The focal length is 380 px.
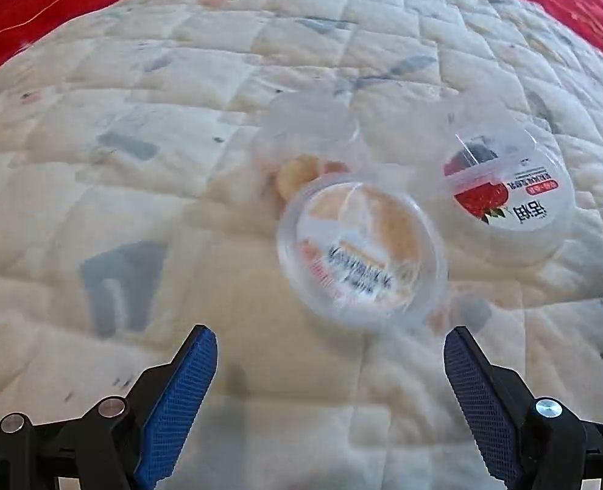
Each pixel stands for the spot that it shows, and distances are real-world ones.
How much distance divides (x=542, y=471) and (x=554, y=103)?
311mm

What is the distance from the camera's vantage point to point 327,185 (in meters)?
0.151

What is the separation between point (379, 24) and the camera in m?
0.304

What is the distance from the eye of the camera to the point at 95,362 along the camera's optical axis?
13.1cm

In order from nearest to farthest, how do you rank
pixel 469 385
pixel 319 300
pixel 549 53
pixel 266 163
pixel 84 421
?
1. pixel 84 421
2. pixel 469 385
3. pixel 319 300
4. pixel 266 163
5. pixel 549 53

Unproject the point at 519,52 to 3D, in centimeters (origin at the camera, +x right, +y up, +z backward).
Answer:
(22.1, 19.9, -30.3)

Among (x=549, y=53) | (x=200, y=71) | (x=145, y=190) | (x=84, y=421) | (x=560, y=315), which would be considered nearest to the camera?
(x=84, y=421)

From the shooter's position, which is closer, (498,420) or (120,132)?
(498,420)

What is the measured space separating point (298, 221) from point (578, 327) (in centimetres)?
14.6

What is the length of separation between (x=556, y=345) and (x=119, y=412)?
0.580 ft

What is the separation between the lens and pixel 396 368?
0.476 ft

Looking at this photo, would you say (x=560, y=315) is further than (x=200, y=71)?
No

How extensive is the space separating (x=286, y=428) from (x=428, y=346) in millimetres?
69

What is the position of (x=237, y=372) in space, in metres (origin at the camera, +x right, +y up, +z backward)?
(-0.025, -0.049, -0.138)

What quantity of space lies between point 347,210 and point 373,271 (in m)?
0.026

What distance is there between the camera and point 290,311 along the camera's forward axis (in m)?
0.156

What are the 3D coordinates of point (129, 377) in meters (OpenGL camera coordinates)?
(-0.068, -0.052, -0.131)

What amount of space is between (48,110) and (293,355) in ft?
0.816

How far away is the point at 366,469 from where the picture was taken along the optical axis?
119mm

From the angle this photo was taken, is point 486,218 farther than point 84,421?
Yes

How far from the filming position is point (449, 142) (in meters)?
0.221

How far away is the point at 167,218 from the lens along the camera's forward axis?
0.176 m

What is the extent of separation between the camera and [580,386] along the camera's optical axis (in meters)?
0.131
